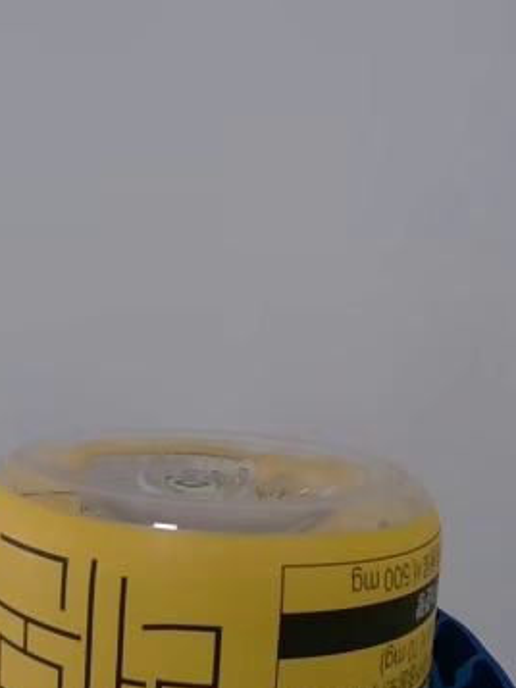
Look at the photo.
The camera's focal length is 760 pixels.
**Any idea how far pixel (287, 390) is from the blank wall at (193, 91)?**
About 13.5 cm

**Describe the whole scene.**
An upside-down container with a yellow label and black line patterns fills the lower part of the view, its clear base facing up. Part of a blue object shows behind it at the lower right. The rest of the picture is a plain grey background.

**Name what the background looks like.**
A plain grey wall

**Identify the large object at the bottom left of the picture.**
It is an upside-down container, likely a plastic bottle, with a clear base and a yellow label.

